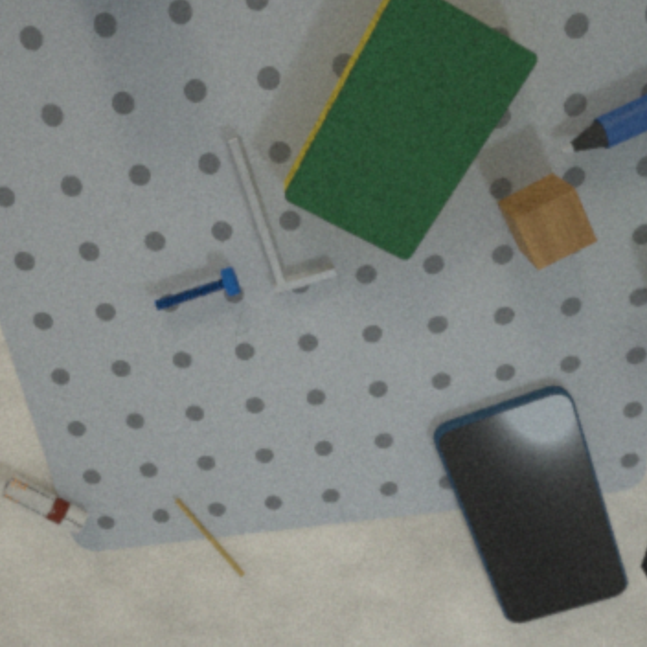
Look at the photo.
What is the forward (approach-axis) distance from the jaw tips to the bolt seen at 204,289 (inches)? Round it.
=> 10 in more.
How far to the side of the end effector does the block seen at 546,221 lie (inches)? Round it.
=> Best guess: 5 in right.
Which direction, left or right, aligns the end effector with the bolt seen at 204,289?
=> The answer is left.
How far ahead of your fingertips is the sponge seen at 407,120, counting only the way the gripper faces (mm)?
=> Something like 250 mm.
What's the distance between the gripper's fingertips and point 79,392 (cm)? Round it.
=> Looks like 33 cm.
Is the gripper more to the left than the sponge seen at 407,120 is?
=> Yes.
